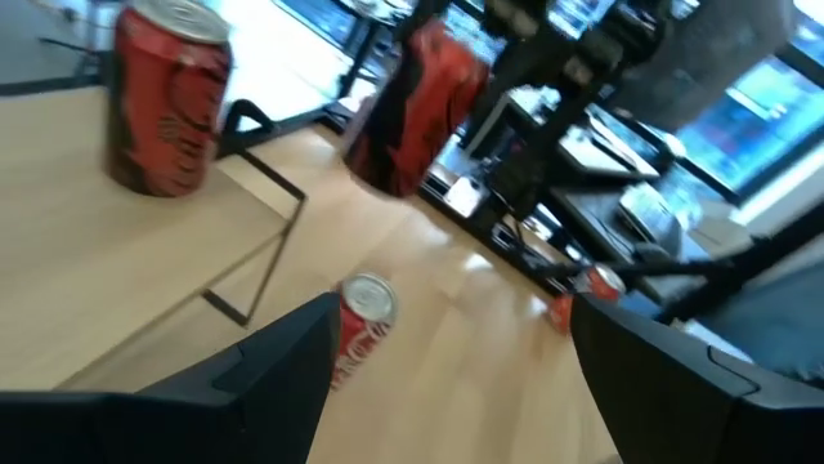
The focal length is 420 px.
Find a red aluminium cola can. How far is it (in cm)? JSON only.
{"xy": [433, 88], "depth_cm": 28.1}
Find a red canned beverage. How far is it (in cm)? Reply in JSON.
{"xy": [367, 294], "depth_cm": 36.6}
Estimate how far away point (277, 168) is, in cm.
62.9
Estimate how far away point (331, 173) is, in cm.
69.3
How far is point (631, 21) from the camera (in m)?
0.532
